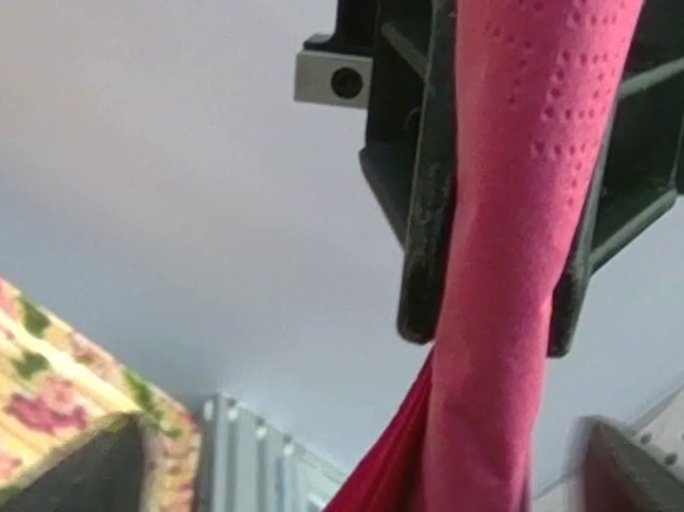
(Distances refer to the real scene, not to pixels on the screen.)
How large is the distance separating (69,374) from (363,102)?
0.568 meters

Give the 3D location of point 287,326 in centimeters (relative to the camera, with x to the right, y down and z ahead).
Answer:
(-4.2, 5.5, 82.7)

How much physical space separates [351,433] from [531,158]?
2.604 feet

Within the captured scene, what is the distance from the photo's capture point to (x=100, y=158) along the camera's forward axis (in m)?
0.737

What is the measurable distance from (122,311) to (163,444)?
110 mm

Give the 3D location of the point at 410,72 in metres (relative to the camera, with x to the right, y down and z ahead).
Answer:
(0.012, -0.031, 0.188)

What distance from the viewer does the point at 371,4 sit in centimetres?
20.1

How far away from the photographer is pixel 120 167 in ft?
2.431

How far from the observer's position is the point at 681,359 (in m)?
0.870

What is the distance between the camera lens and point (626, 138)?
0.619 feet

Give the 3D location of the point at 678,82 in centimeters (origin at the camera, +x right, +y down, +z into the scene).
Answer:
(5.7, -2.9, 18.4)

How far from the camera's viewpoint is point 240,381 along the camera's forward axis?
850 mm

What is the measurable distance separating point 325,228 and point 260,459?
0.623 ft

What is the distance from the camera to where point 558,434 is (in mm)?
899

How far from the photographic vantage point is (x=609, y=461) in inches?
5.15

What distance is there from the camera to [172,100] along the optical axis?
0.720 meters

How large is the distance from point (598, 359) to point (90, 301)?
0.398m

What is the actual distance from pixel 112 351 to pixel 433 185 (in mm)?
684
